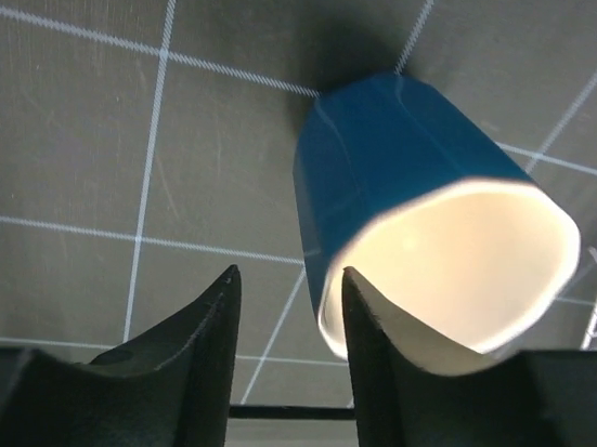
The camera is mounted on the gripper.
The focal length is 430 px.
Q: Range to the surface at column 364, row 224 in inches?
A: 4.3 inches
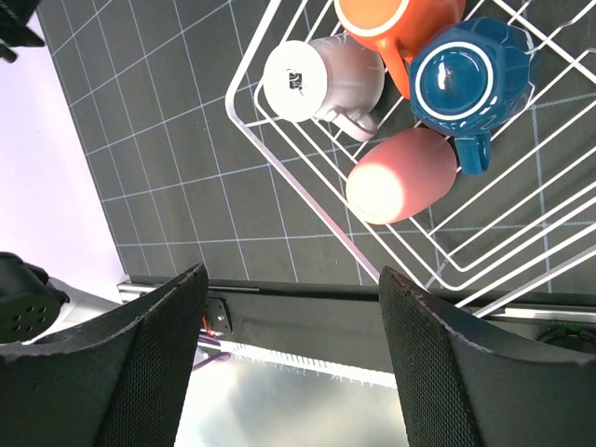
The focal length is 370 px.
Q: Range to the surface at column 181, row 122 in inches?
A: 23.5 inches
